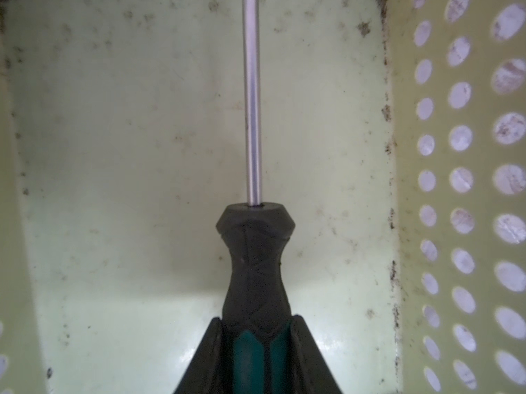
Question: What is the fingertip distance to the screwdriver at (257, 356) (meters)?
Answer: 0.029

